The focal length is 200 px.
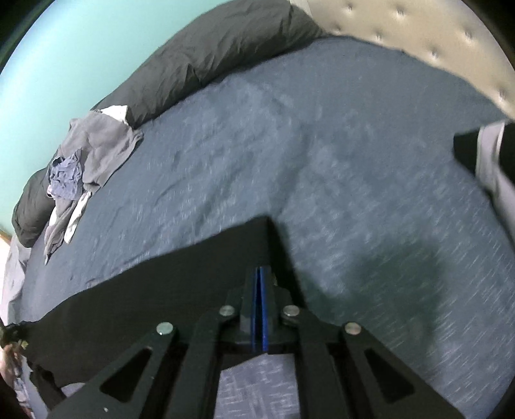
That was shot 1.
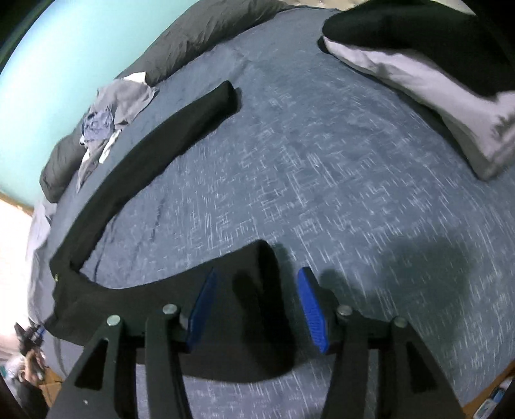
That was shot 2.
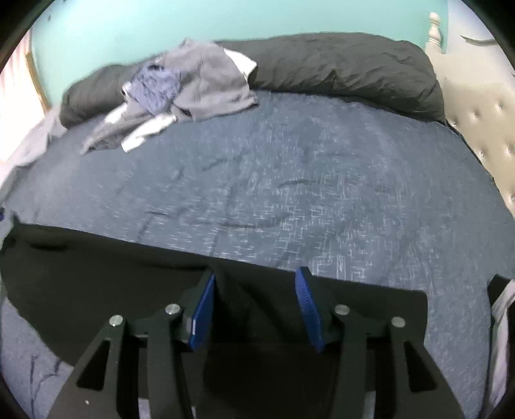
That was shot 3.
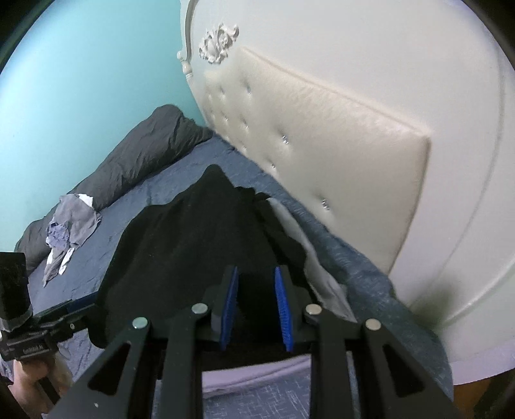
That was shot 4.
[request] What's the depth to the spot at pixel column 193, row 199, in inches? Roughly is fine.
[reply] 9
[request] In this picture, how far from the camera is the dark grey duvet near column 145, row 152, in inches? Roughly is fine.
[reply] 32
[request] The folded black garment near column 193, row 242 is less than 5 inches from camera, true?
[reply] No.
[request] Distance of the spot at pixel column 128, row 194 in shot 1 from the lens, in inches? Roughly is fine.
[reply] 13
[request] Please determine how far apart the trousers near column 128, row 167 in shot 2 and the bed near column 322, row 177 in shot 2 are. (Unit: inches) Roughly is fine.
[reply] 16
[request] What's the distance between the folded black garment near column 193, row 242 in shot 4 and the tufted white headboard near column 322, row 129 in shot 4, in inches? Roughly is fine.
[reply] 8
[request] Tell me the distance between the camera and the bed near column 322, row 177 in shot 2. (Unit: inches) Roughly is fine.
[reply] 7
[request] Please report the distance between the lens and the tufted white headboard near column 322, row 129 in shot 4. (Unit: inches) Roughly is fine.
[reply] 9
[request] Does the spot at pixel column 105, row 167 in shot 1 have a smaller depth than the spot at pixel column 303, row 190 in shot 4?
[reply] No.
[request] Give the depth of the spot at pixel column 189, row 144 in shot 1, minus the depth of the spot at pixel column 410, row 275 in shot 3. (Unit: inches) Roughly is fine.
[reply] 6
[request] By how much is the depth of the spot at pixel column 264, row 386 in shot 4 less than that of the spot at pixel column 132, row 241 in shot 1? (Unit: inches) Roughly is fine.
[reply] 2
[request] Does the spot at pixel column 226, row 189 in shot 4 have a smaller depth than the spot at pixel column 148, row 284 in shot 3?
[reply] No.
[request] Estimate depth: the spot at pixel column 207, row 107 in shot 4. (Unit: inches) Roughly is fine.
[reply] 31
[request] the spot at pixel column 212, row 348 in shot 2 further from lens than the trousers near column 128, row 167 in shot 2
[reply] No.
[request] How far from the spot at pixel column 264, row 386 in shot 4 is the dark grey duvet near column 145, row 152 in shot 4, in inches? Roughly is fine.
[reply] 39
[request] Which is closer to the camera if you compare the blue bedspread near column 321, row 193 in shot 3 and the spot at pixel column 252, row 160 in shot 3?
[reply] blue bedspread near column 321, row 193 in shot 3
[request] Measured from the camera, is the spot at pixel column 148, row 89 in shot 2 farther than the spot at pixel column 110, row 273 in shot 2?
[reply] Yes.
